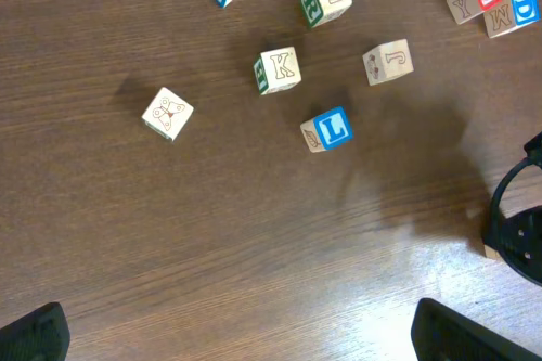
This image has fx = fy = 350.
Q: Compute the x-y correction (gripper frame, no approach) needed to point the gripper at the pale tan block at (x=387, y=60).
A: 13.2 cm to the right, then 4.3 cm up.
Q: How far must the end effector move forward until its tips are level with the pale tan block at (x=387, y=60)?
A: Approximately 27.0 cm.
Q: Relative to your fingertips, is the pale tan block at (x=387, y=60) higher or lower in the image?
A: Higher.
